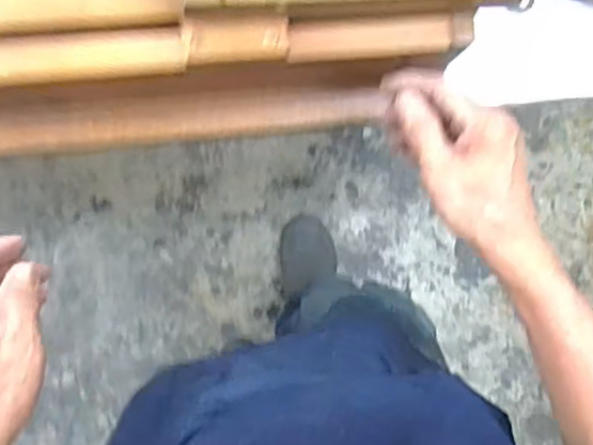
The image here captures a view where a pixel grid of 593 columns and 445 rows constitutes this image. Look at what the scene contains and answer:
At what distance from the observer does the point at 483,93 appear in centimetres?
57.7

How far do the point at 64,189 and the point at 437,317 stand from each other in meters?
0.72

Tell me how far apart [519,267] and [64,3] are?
31.7 centimetres

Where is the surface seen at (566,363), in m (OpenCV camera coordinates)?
(0.156, 0.080, 0.385)

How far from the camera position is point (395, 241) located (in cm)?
135.6

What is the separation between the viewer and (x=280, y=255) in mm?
1328

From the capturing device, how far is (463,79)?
57.8 cm

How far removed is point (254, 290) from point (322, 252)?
147mm

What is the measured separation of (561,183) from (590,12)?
33.09 inches

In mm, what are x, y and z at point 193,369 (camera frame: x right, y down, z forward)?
(-77, 117, 568)

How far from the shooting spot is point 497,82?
1.898 ft

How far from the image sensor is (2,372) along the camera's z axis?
38.7 cm

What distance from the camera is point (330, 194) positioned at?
1.34 meters

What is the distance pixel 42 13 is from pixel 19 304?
0.577 feet

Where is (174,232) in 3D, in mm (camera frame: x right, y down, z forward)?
(-209, 22, 1323)

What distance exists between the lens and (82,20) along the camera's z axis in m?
0.47

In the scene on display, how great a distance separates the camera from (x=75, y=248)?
132.0cm
